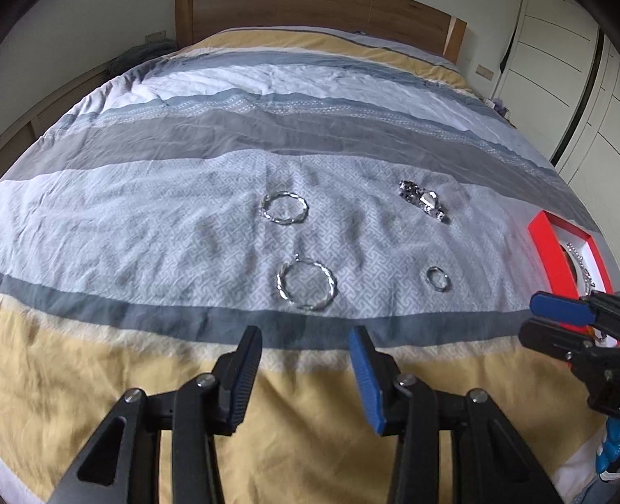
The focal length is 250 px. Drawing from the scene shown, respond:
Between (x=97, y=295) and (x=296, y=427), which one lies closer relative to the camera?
(x=296, y=427)

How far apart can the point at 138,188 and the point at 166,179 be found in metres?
0.03

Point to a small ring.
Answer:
[438,278]

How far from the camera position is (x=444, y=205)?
9.74 inches

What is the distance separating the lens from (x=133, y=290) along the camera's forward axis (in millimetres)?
148

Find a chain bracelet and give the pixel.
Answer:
(423, 201)

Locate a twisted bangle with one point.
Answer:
(307, 285)

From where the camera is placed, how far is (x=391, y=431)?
62 mm

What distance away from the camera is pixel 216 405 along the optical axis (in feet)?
0.22

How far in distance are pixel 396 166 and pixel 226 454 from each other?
11.99 inches

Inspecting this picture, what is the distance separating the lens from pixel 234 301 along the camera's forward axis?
154 mm

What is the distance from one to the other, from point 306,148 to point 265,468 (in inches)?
11.60

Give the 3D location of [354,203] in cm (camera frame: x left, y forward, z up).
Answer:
(-3.9, 22.1, 4.4)

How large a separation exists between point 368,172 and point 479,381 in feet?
0.73

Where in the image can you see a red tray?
(551, 252)

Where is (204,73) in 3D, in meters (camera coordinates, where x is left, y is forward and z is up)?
(0.289, 0.530, 0.505)

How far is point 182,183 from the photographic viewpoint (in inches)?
8.62

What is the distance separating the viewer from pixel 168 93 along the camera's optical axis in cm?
41.6

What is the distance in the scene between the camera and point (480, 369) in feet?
0.45

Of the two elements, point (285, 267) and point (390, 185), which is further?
point (390, 185)

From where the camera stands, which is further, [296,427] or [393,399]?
[296,427]
